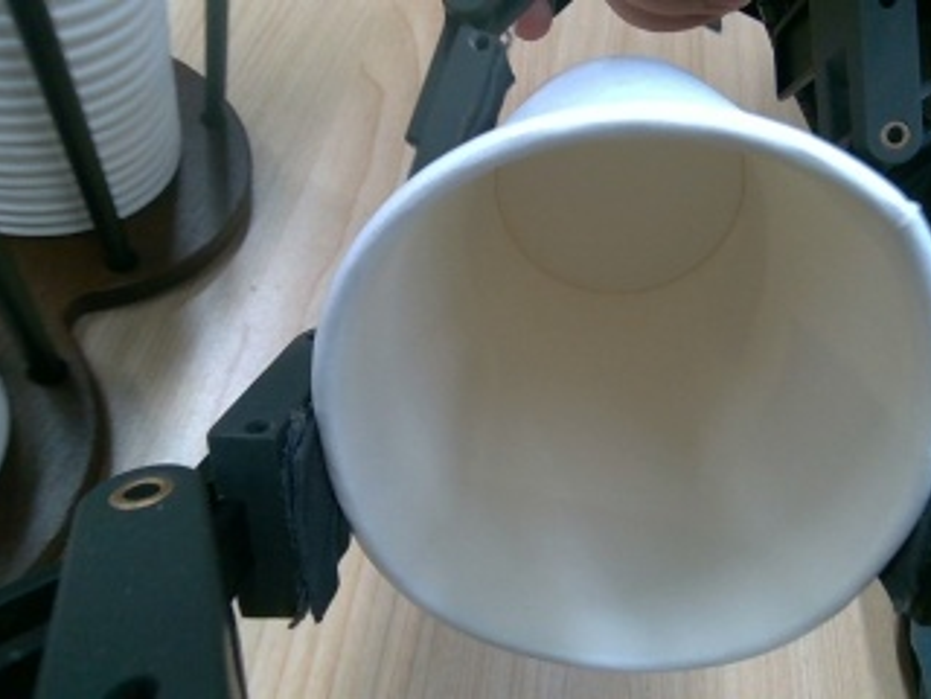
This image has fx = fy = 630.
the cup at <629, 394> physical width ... 7.0 cm
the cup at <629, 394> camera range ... 12.1 cm
